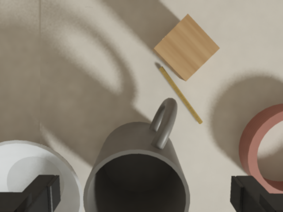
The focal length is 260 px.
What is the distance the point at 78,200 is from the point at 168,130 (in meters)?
0.122

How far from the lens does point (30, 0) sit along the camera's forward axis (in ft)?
0.800

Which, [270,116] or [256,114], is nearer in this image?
[270,116]

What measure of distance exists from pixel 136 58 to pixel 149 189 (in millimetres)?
136

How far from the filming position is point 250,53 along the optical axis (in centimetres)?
25.1

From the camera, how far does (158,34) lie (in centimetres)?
24.8

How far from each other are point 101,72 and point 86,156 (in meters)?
0.090

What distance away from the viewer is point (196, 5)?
0.244 meters

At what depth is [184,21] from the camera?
20.9 cm

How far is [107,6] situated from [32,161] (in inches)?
6.79

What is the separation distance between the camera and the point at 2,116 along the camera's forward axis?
0.263 m

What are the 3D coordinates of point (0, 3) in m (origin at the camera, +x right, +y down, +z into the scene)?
(-0.134, -0.097, 0.244)

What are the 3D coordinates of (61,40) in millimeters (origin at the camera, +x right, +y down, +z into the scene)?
(-77, -64, 249)

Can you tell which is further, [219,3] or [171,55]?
[219,3]

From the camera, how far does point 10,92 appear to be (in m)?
0.259

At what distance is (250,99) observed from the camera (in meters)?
0.259
